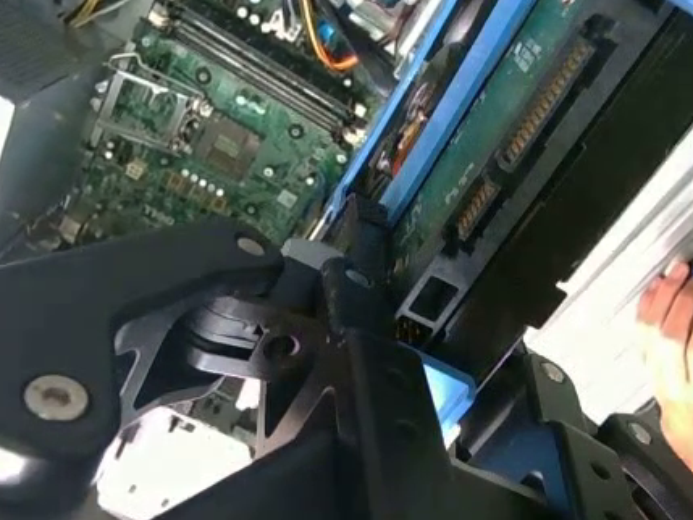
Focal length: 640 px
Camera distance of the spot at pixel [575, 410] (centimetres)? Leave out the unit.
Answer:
11.2
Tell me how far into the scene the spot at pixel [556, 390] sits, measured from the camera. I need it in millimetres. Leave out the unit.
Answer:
116
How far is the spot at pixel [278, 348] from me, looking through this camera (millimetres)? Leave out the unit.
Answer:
110
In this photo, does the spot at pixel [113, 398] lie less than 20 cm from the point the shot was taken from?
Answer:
yes
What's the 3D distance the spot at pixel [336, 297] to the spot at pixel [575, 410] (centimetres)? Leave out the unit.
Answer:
4.8
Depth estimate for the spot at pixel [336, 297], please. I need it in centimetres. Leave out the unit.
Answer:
10.7
